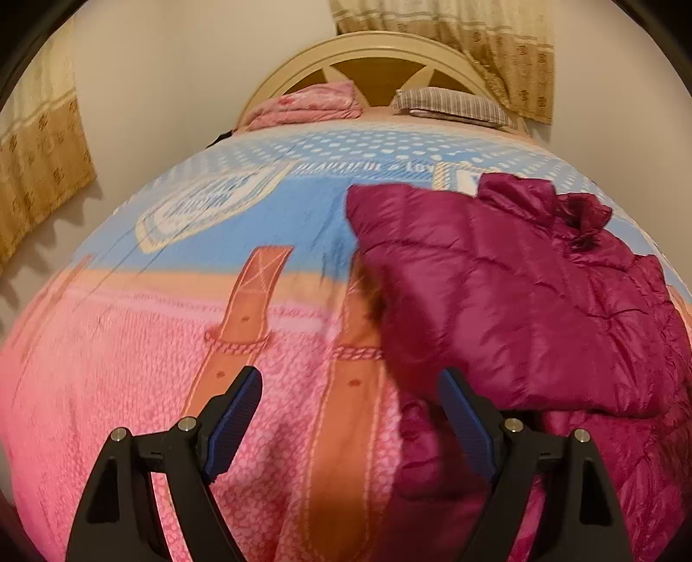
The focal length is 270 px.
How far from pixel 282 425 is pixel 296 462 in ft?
0.09

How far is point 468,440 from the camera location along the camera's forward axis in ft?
0.25

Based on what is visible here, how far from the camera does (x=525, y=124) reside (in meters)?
1.15

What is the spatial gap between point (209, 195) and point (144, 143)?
152.5 centimetres

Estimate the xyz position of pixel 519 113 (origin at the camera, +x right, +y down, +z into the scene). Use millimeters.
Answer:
(1065, -1136, 1096)

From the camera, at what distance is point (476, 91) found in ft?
3.62

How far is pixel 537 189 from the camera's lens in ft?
0.85

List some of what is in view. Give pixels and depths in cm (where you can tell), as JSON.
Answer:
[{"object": "jacket", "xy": [519, 303], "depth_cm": 13.0}, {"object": "striped pillow", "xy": [450, 102], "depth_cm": 99.8}, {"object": "folded pink quilt", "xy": [307, 104], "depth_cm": 101.0}, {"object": "cream headboard", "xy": [372, 48]}]

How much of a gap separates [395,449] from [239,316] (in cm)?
16.8

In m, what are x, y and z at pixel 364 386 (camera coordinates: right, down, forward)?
(0.011, 0.060, 0.169)

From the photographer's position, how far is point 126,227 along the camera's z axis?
0.41 m

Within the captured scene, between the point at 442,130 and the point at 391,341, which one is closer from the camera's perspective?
the point at 391,341

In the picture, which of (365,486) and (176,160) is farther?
(176,160)

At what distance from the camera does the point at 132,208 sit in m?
0.50

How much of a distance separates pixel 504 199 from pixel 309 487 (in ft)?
1.22

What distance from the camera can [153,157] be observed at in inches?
50.01

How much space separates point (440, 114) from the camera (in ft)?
3.39

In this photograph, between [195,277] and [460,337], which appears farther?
[195,277]
